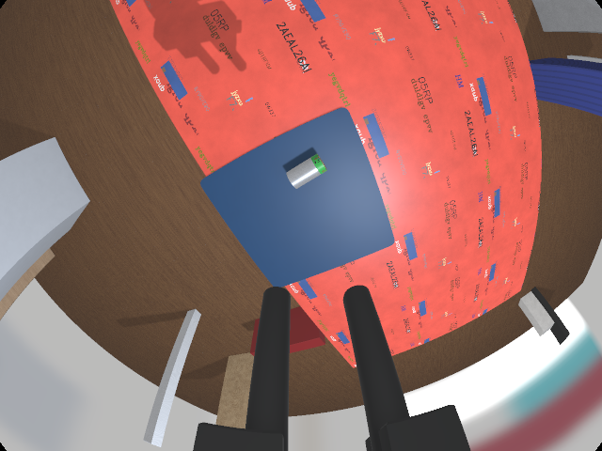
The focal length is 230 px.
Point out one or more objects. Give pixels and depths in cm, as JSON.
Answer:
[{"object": "battery", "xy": [306, 171], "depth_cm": 36.3}]

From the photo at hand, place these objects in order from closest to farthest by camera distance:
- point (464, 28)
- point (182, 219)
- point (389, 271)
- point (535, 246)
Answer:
point (464, 28)
point (389, 271)
point (182, 219)
point (535, 246)

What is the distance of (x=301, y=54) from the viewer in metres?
0.30

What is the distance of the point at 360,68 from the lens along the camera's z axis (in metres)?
0.31

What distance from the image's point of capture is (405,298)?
571mm

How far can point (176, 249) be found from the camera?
143.5cm

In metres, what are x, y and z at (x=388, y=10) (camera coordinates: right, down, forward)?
(0.147, -0.359, 0.246)

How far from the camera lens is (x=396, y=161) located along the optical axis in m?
0.39

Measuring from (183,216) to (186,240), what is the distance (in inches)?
6.98

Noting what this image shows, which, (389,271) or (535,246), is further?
(535,246)

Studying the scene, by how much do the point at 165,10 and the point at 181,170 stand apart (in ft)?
3.37

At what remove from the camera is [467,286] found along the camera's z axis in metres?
0.56

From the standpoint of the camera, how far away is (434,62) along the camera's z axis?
0.944 ft

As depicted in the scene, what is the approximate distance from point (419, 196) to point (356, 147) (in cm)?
16.7

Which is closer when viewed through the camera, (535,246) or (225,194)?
(225,194)

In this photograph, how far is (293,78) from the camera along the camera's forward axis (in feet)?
1.04

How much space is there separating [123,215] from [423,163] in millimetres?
1743

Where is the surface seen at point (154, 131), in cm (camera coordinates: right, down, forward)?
(-81.5, -52.7, 103.3)
